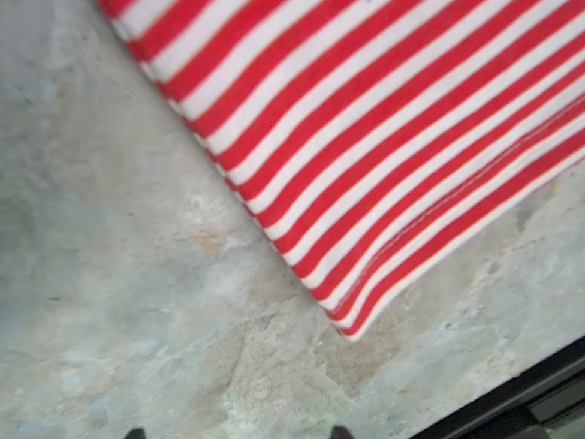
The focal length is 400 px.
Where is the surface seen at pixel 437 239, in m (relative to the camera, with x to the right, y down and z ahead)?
(0.045, 0.006, 0.137)

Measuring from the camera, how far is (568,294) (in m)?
0.184

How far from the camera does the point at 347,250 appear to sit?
124mm

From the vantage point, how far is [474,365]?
0.195 meters

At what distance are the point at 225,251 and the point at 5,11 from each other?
76 millimetres

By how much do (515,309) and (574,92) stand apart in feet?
0.285

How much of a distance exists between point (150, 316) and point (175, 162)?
5.1 cm

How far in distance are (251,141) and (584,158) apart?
110 millimetres

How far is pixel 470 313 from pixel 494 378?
5.3cm

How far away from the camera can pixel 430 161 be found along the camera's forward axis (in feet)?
0.403

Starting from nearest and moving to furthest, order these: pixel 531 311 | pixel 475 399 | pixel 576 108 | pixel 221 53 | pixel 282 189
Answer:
pixel 221 53, pixel 282 189, pixel 576 108, pixel 531 311, pixel 475 399

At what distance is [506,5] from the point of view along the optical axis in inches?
4.18

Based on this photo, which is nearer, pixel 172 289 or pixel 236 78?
pixel 236 78

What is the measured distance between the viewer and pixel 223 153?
0.098m

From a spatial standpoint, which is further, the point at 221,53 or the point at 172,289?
the point at 172,289

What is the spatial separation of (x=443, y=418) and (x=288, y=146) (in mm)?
176

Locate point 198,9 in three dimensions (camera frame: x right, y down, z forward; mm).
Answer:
(-20, -41, 82)

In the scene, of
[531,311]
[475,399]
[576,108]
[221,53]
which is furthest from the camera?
[475,399]

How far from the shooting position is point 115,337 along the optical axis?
0.124 meters

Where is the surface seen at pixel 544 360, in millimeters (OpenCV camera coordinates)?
(119, 64, 215)

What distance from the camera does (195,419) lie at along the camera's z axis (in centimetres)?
15.9

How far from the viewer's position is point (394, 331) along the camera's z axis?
164mm

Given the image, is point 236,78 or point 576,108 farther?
point 576,108
